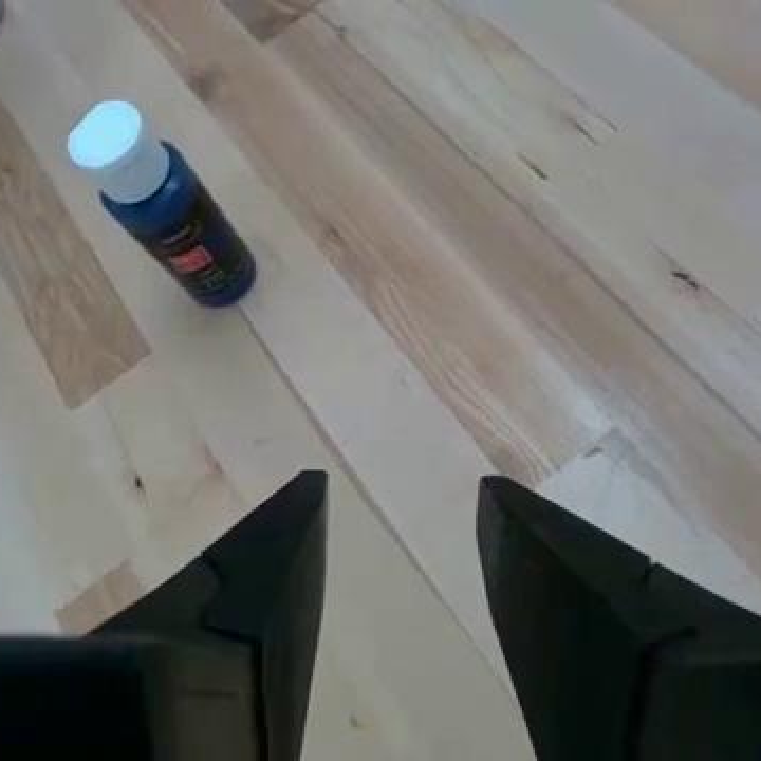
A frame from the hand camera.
The breadth of the white cap @ [117, 151] is about 21 millimetres.
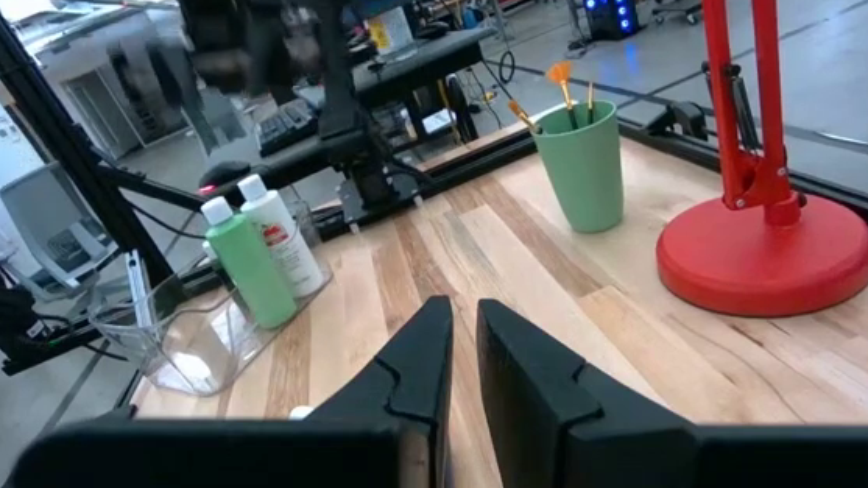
The breadth of the larger green bottle @ [236, 242] is about 50 millimetres.
